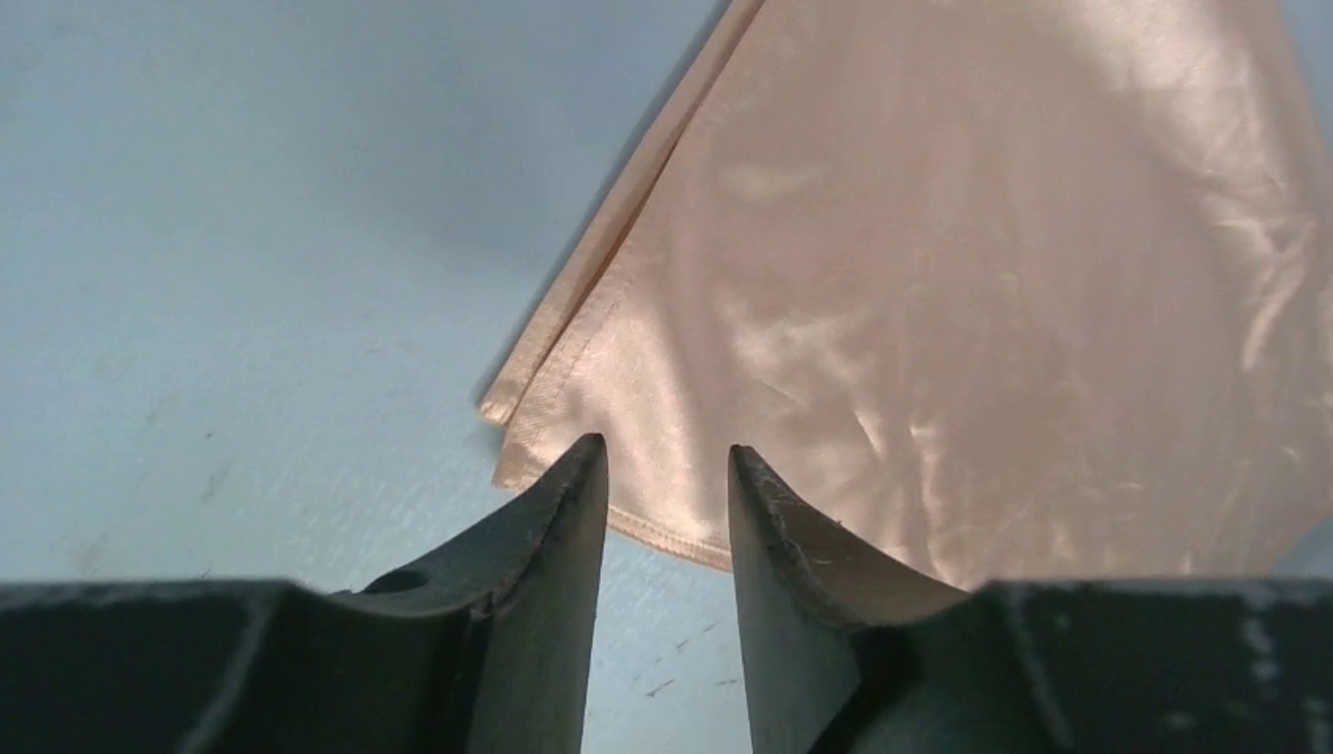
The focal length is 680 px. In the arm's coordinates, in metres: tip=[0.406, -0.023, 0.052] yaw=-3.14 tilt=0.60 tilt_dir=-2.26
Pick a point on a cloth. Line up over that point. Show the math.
Cloth: at (947, 274)
Where the gripper would land: (603, 388)
Offset right in the picture ~ 0.118 m
Offset up in the picture ~ 0.018 m
Picture right, in the arm's axes = (cos(yaw), sin(yaw)) = (cos(-3.14), sin(-3.14)) = (-1.000, -0.002)
Picture up, in the arm's axes = (-sin(yaw), cos(yaw)) = (0.002, -1.000)
Move = offset right * picture right + offset up * picture up = 0.118 * (-1.000, -0.002) + 0.018 * (0.002, -1.000) = (-0.118, -0.018) m
Goal = tip + move = (0.406, -0.023) + (-0.118, -0.018) = (0.288, -0.041) m
Distance to move = sqrt((-0.118)**2 + (-0.018)**2) = 0.119 m
Already lined up (within 0.02 m)? 0.119 >= 0.02, so no
